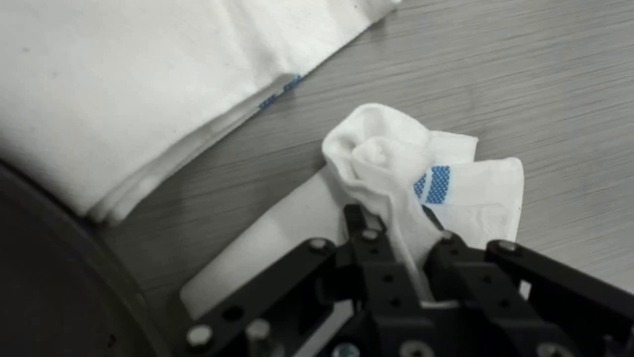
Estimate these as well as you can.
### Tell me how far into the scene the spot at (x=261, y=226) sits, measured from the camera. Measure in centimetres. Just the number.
17.6

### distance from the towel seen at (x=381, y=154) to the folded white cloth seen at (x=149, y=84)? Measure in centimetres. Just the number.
9.7

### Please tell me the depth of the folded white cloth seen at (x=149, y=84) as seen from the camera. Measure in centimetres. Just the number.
13.8

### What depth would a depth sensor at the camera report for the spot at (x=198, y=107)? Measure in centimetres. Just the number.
14.6

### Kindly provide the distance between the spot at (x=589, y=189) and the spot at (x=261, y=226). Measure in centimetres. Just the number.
20.4

